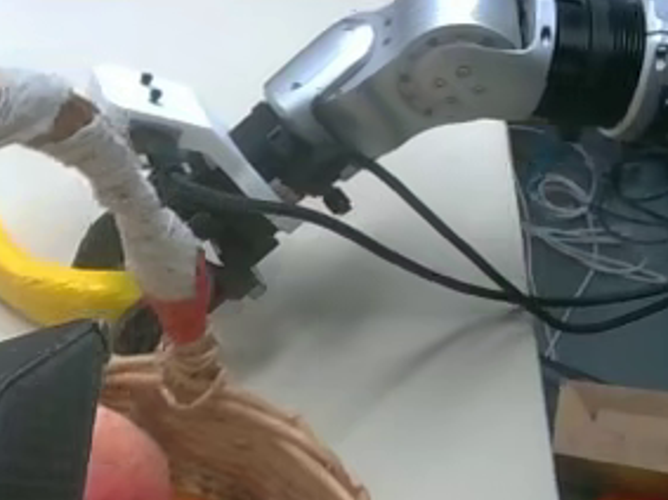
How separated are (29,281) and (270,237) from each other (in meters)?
0.126

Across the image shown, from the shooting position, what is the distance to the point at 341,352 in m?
0.438

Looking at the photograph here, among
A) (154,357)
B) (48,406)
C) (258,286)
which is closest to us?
(48,406)

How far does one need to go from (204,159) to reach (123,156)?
0.168 meters

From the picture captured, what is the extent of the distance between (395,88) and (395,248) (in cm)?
12.0

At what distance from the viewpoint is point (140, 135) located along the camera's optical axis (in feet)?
1.200

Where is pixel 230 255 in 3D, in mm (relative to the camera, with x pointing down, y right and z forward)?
(3, -45, 404)

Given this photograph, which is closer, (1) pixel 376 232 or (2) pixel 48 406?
(2) pixel 48 406

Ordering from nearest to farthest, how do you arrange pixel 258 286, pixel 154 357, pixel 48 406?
pixel 48 406 → pixel 154 357 → pixel 258 286

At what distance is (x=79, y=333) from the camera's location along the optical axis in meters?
0.091

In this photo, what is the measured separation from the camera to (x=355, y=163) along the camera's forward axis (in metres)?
0.424

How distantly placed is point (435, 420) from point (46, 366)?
0.340 metres

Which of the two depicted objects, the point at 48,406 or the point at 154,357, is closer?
the point at 48,406

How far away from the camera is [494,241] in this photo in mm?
492

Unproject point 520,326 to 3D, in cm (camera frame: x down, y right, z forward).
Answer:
(3.7, 9.0, 45.0)

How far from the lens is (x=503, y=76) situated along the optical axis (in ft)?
1.260

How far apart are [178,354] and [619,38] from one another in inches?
9.01

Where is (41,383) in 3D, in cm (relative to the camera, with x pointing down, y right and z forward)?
(1.2, -2.5, 8.0)

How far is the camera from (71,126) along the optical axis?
194mm

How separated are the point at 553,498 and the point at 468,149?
233 millimetres

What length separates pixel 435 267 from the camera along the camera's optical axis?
0.480m

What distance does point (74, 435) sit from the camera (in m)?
0.087
